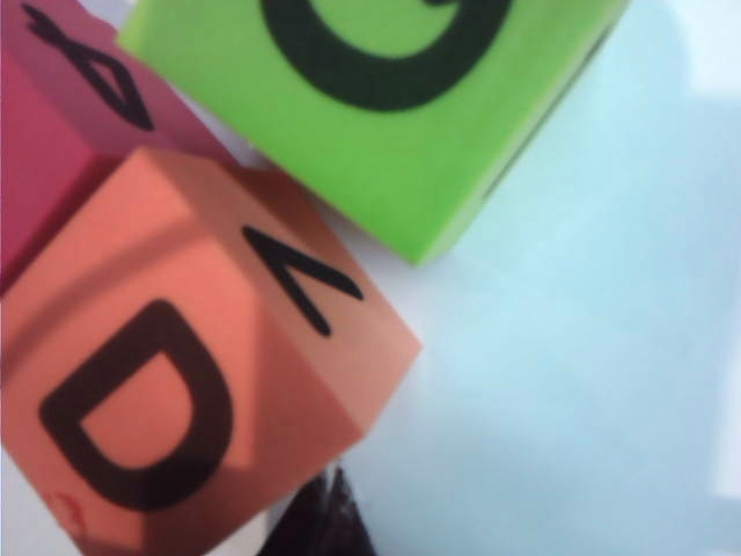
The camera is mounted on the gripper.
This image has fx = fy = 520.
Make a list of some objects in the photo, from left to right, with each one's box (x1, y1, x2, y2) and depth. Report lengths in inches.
1. orange letter cube: [2, 148, 419, 556]; 2.9 in
2. green letter cube: [119, 0, 626, 263]; 2.5 in

